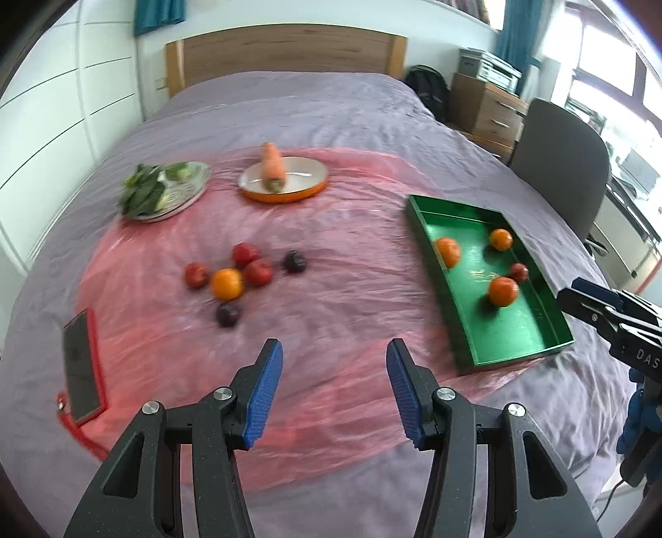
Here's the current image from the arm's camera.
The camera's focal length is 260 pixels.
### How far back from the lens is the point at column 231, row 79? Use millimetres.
952 millimetres

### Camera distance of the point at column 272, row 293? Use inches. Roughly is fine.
11 inches

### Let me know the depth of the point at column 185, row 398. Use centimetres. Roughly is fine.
20 centimetres

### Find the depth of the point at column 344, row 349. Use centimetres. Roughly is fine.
25 centimetres

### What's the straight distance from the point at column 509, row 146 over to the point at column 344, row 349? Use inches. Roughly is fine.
81 inches

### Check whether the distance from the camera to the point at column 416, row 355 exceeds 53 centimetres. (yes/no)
No

